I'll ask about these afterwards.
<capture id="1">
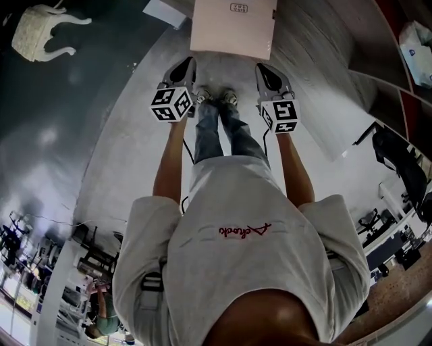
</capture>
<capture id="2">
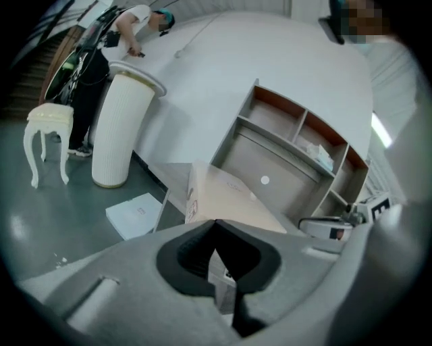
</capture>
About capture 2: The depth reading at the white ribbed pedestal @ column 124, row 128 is 493 mm.
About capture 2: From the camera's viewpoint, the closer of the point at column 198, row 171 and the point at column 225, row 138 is the point at column 198, row 171.
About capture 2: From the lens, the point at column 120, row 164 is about 573 mm away.
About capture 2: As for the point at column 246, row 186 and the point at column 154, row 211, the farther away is the point at column 154, row 211.
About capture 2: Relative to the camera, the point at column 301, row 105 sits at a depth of 375 mm.
